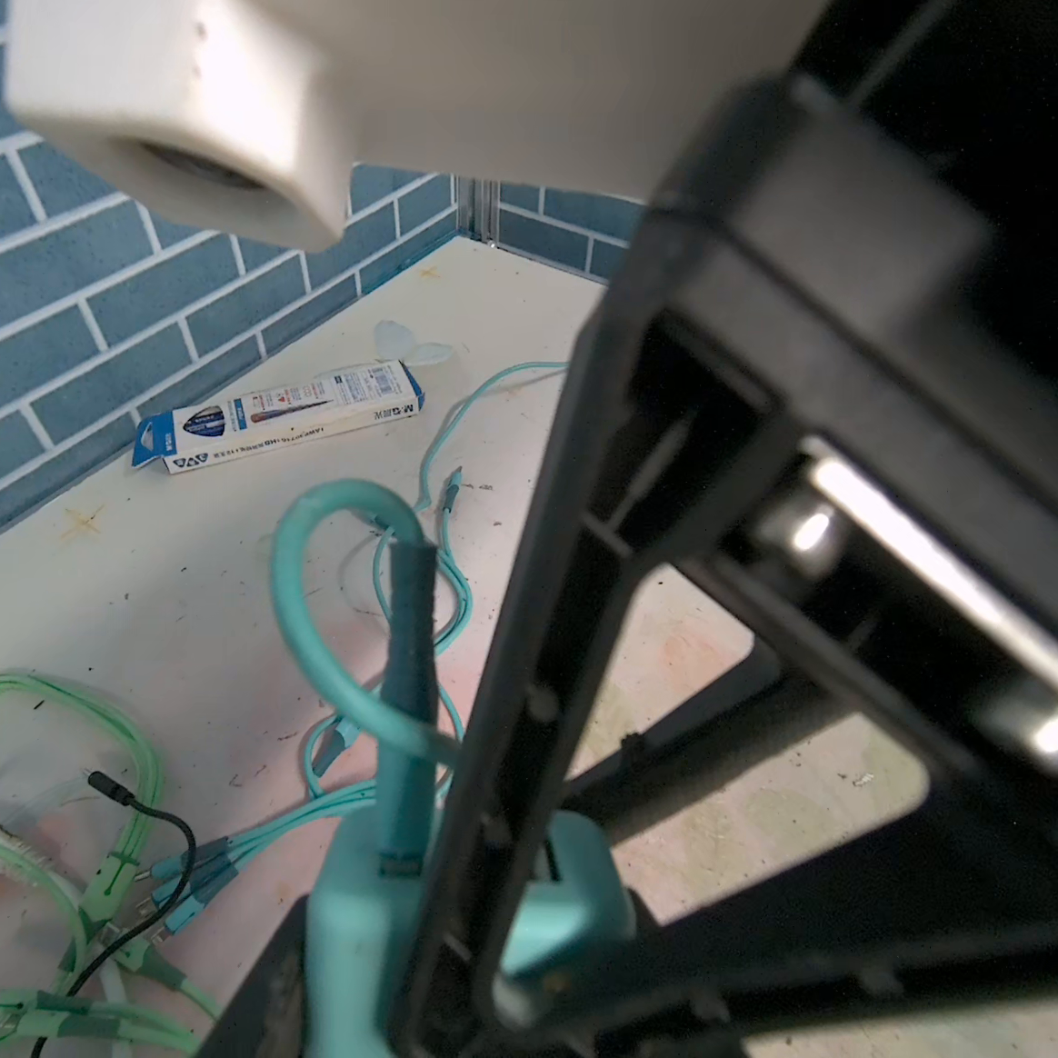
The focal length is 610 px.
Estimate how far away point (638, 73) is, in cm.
6.3
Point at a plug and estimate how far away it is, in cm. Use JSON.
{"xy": [359, 923], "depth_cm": 7.0}
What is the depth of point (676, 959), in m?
0.062
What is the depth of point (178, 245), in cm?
44.1
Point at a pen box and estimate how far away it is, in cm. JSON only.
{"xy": [279, 429], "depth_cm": 43.4}
